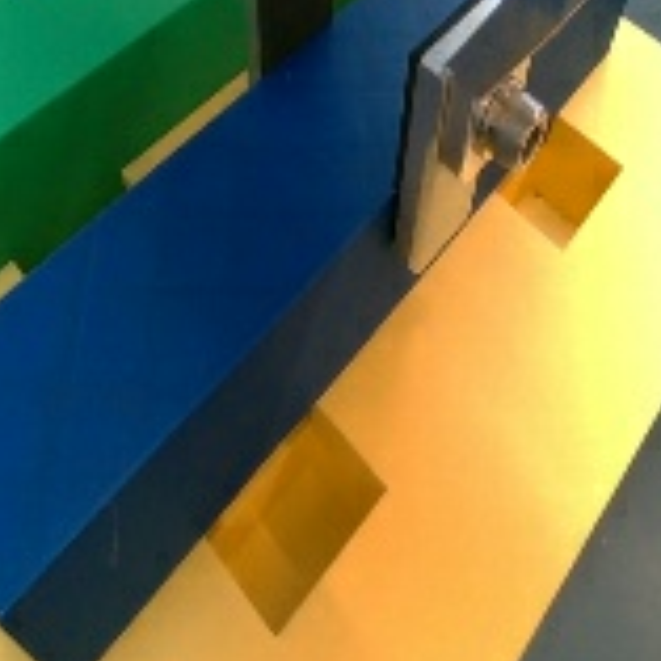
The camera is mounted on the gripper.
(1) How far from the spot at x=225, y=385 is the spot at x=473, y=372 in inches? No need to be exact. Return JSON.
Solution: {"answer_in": 3}
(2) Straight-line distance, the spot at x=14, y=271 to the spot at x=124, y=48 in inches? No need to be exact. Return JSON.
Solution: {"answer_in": 2}
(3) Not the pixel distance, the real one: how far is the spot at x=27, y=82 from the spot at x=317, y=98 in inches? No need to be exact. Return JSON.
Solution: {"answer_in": 3}
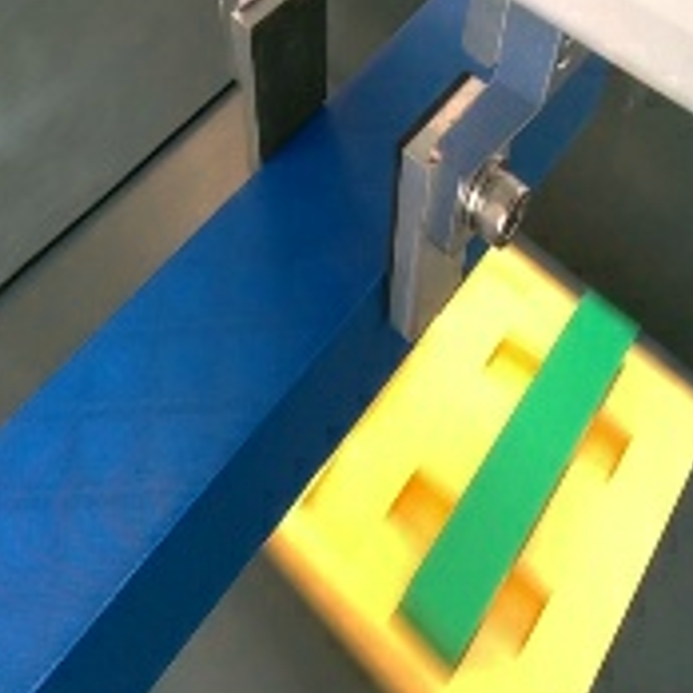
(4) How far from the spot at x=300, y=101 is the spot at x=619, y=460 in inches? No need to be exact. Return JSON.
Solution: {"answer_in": 14}
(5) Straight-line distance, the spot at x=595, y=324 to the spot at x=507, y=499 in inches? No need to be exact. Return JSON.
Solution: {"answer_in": 5}
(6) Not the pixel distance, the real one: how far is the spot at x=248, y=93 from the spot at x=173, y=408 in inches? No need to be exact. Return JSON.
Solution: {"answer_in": 2}
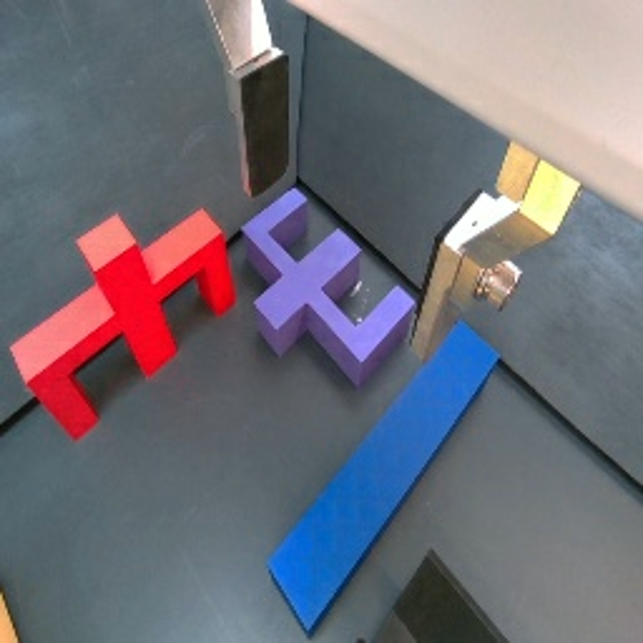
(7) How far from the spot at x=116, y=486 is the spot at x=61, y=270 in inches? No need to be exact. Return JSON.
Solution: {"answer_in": 6}
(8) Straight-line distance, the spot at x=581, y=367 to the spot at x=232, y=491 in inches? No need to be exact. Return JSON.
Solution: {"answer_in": 11}
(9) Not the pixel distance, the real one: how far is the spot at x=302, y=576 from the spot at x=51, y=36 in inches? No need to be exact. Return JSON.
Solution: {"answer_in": 14}
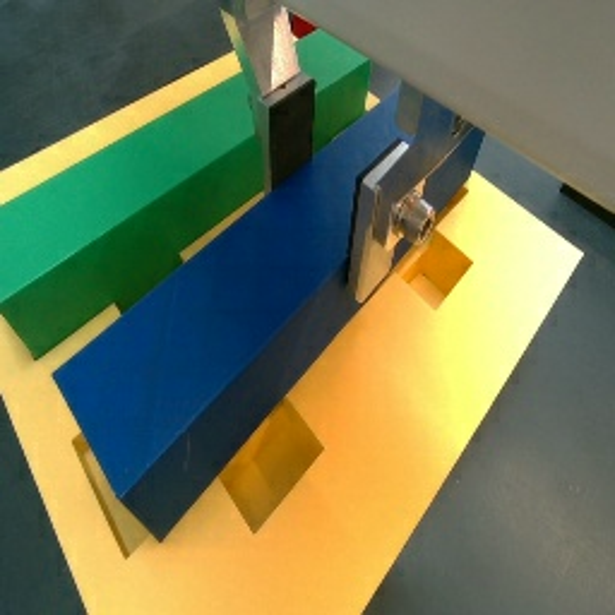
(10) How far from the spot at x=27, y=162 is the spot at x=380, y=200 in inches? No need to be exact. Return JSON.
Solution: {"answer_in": 8}
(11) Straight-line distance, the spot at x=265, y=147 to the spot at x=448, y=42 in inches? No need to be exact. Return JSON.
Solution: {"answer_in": 3}
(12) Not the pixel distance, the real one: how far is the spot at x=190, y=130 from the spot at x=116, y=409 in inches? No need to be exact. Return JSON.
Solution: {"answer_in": 4}
